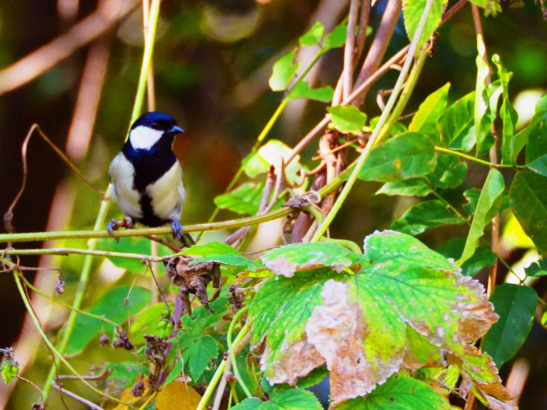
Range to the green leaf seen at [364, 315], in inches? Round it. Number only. 26
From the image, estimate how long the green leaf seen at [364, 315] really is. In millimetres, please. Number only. 136
